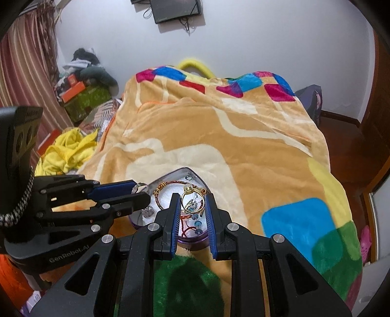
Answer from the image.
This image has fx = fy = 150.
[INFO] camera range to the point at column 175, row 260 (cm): 13.5
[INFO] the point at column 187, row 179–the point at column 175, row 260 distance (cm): 10.5
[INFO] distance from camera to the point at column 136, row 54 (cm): 116.4
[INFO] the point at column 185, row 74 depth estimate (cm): 63.0
